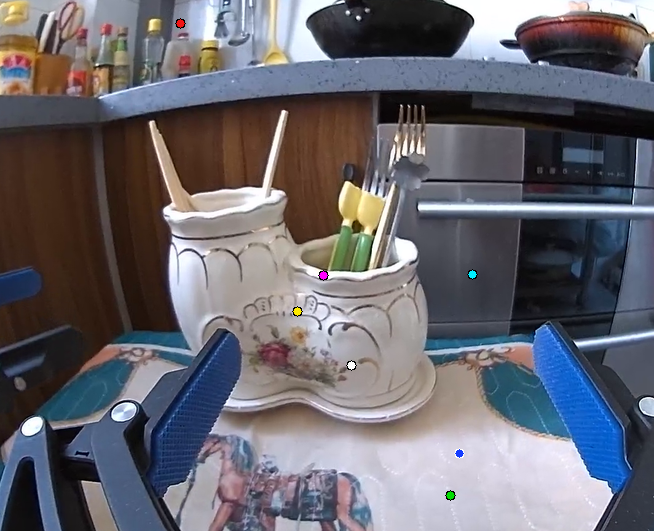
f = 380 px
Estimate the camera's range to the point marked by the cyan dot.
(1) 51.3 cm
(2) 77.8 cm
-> 1
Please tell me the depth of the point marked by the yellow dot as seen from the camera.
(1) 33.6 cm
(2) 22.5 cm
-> 2
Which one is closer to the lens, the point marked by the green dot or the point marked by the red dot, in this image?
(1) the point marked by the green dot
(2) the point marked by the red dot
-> 1
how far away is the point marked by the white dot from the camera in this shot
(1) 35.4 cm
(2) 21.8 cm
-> 2
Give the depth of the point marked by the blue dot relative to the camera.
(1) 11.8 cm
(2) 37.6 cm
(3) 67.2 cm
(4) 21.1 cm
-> 4
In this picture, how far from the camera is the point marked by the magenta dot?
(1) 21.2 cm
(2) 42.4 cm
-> 1
